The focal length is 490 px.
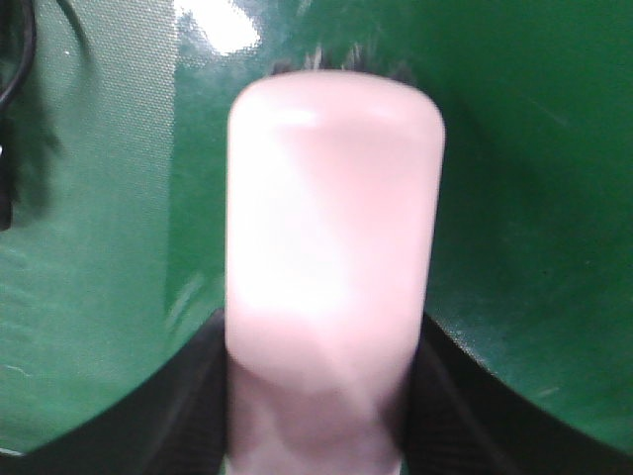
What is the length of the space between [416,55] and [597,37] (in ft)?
0.19

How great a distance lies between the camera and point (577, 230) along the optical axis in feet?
0.60

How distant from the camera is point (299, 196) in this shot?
0.10m

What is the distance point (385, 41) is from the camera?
0.17m

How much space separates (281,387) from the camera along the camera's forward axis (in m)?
0.08

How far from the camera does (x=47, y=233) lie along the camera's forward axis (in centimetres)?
20.6

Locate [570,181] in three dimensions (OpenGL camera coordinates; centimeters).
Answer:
(9.0, 1.4, -17.7)

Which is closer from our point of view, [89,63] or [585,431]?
[89,63]

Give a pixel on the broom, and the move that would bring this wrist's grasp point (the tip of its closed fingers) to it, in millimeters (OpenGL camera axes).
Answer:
(332,227), offset (3, 29, 23)

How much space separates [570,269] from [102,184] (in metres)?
0.18

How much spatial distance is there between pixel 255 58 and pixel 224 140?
32 mm

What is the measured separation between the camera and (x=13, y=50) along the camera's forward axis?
17.6 centimetres

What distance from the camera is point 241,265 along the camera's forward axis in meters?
0.10

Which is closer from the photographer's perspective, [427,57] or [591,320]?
[427,57]

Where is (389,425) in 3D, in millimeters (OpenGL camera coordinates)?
(10, -29, -71)

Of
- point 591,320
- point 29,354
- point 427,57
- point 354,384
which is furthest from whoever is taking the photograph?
point 29,354

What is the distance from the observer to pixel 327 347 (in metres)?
0.10

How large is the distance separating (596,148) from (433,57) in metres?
0.07
